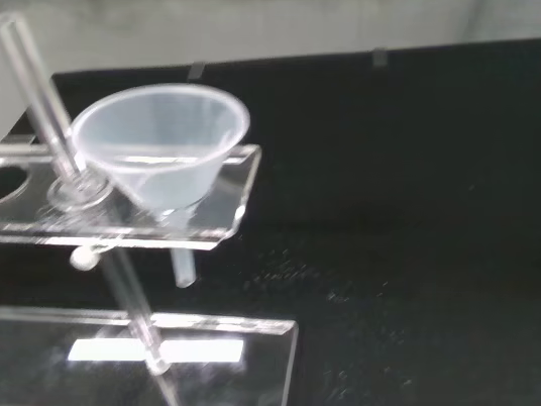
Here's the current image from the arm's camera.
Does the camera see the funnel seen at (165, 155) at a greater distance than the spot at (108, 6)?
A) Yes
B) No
B) No
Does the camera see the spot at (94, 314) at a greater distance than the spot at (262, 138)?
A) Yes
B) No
B) No
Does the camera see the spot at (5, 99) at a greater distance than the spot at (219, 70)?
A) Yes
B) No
A) Yes
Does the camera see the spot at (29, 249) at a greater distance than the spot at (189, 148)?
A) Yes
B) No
A) Yes
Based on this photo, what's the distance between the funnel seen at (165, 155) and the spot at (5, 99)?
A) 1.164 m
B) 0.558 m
A) 1.164 m
